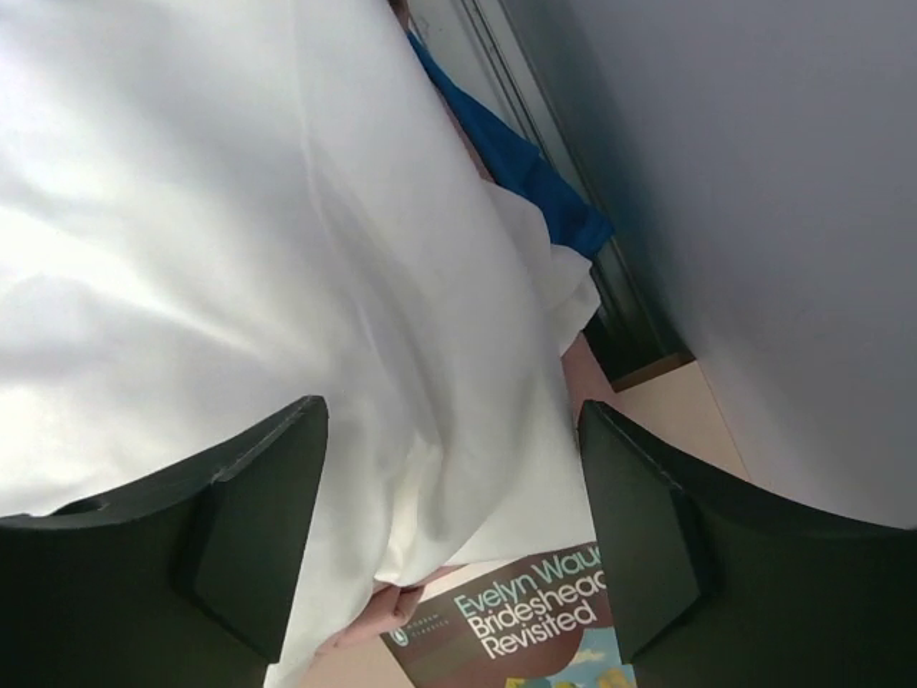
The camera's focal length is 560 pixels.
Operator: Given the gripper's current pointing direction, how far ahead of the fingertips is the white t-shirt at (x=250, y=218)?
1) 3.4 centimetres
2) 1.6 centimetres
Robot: 1) 3.4 centimetres
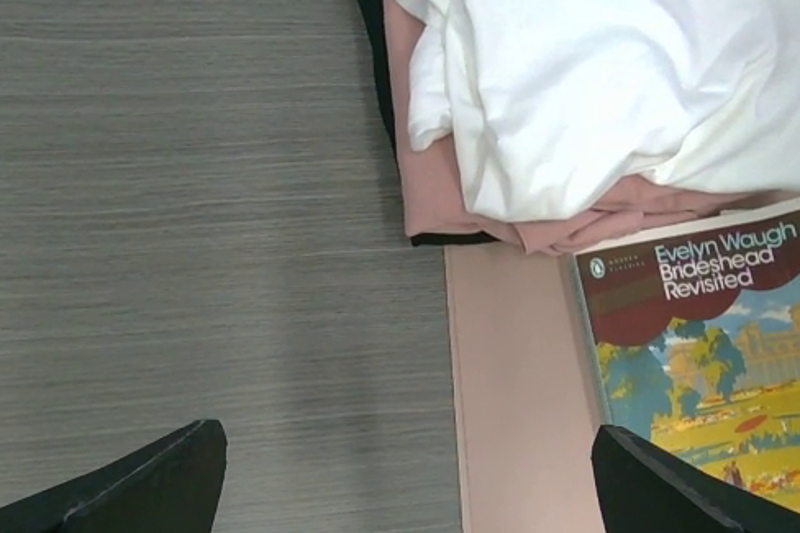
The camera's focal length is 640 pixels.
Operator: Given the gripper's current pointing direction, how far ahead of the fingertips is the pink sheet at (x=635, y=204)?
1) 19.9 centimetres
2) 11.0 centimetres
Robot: 1) 19.9 centimetres
